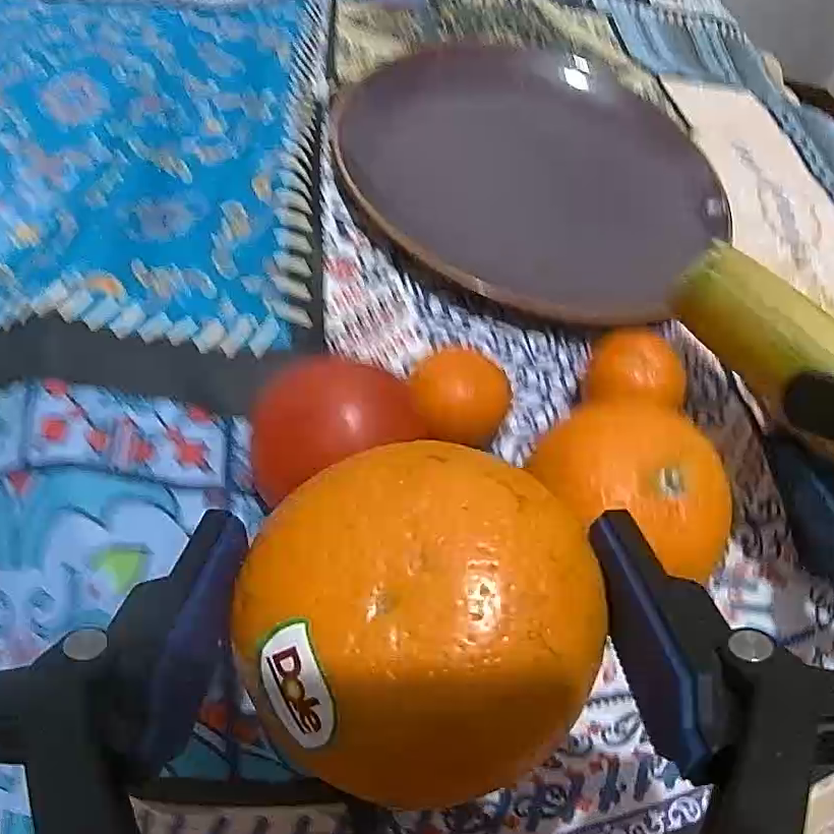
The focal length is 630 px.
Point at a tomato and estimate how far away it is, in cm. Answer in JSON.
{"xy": [331, 407], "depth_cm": 15.9}
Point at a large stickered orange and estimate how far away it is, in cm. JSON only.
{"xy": [421, 600], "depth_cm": 8.4}
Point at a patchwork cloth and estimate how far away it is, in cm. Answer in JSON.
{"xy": [9, 297], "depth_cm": 19.7}
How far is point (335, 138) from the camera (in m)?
0.256
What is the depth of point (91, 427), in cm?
16.6
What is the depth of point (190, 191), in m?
0.249
